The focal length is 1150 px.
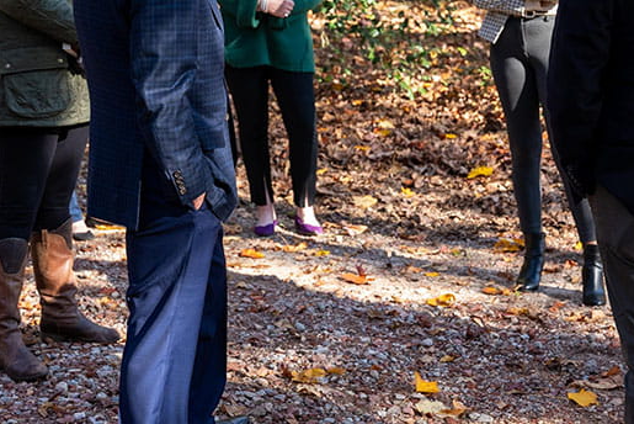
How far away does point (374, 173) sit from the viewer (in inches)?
352

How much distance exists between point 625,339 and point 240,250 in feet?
12.3

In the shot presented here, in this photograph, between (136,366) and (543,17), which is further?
(543,17)

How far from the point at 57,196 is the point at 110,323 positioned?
897 mm

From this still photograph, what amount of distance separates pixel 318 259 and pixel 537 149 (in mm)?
1644

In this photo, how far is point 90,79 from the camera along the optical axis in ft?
11.5

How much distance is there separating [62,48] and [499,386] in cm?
230

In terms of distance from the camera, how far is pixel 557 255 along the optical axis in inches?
271

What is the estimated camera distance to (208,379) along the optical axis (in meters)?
4.00

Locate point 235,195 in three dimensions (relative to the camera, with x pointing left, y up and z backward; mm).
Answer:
(254, 53, -3628)

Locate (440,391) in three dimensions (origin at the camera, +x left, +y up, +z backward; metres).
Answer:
(-0.51, -0.74, -4.83)

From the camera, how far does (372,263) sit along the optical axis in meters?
6.77

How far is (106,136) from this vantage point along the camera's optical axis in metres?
3.48

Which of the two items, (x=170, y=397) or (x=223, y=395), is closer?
(x=170, y=397)

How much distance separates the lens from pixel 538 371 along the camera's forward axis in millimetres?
5043

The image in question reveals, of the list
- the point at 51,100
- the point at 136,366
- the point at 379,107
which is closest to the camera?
the point at 136,366

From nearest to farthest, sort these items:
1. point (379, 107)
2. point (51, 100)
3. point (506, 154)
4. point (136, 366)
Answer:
point (136, 366), point (51, 100), point (506, 154), point (379, 107)

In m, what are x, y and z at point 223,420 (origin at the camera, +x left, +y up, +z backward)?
(0.34, -0.76, -4.28)

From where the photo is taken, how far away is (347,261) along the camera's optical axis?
22.2ft

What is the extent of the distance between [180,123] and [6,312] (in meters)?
1.84

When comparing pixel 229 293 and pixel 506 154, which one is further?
pixel 506 154

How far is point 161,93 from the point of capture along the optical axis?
10.7 feet

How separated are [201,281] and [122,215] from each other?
1.08ft
